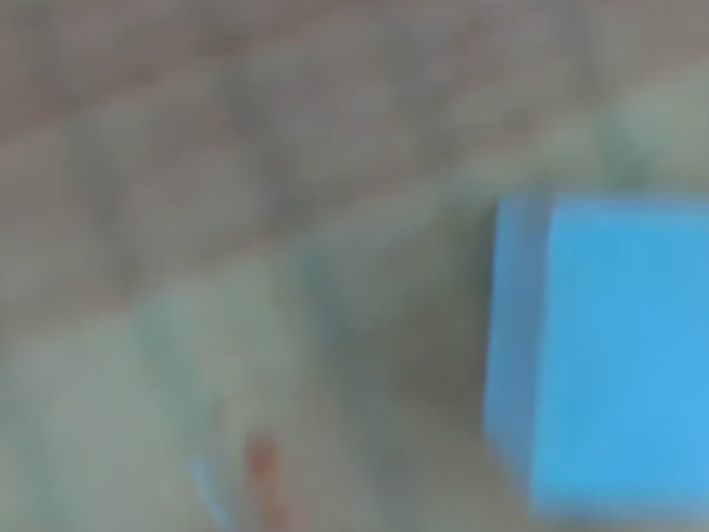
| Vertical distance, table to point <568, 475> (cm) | 6.0 |
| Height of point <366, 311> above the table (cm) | 0.0 |
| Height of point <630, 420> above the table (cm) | 6.0 |
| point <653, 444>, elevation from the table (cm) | 6.0 |
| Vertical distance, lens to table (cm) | 33.6 |
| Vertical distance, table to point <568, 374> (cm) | 6.0 |
